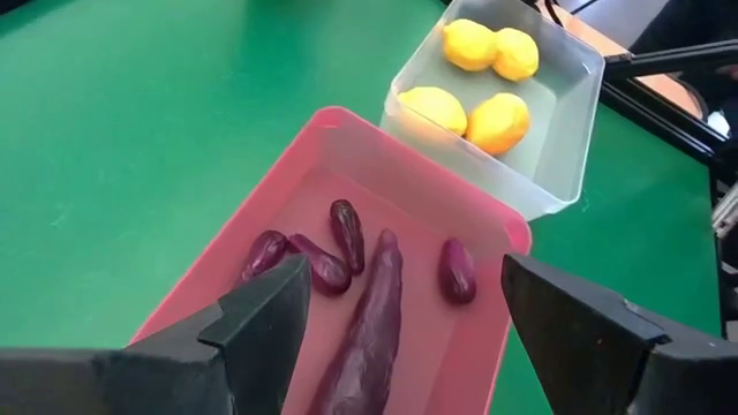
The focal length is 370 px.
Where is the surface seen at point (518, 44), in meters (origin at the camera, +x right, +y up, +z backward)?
(0.173, 0.198, -0.438)

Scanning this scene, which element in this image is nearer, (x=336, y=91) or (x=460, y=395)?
(x=460, y=395)

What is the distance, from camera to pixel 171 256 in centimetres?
26.5

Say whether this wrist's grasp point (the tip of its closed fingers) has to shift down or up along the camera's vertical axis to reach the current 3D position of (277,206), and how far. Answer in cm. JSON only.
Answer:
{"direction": "up", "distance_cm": 2.3}

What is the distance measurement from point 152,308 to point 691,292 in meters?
0.524

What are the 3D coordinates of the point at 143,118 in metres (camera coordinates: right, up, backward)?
(-0.189, 0.077, -0.306)

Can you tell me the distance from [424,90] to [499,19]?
206 mm

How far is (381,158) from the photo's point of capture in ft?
0.991

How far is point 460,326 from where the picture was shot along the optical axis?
0.295 meters

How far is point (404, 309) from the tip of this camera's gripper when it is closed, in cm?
19.7

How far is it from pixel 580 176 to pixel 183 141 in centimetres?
34.1

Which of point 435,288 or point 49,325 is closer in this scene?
point 49,325

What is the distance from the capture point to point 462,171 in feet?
1.099

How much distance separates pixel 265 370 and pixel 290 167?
208mm

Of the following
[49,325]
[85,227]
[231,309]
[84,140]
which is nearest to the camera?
[231,309]

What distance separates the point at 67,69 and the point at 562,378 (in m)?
0.399

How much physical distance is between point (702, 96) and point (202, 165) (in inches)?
29.47

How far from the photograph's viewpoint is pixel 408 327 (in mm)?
291

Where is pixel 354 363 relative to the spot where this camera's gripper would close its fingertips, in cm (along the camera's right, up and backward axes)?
(-2.1, -7.6, -12.2)

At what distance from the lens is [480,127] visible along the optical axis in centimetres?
35.9

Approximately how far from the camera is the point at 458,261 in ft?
1.022

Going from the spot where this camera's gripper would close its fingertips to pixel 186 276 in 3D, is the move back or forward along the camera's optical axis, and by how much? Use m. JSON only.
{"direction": "forward", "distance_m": 0.088}

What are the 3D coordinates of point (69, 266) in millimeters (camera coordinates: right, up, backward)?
(-199, -36, -243)

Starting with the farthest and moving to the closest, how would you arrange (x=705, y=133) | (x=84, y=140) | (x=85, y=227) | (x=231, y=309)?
(x=705, y=133)
(x=84, y=140)
(x=85, y=227)
(x=231, y=309)

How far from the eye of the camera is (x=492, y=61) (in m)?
0.448

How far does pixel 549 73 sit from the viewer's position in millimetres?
482

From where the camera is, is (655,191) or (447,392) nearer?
(447,392)
